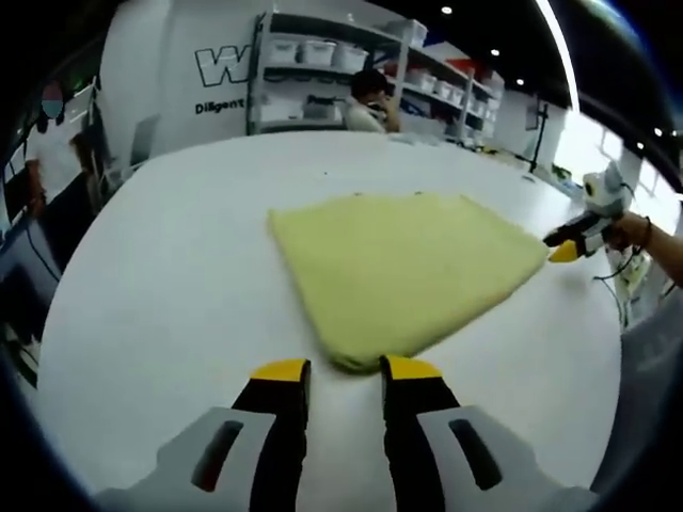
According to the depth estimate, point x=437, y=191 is forty-one centimetres from the camera.
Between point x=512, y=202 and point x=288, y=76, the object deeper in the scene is point x=288, y=76.
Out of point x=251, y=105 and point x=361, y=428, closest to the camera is point x=361, y=428.
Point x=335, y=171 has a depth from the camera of forty-three centimetres.
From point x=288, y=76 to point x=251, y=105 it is fifty-three centimetres.
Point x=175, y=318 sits fourteen centimetres from the camera.
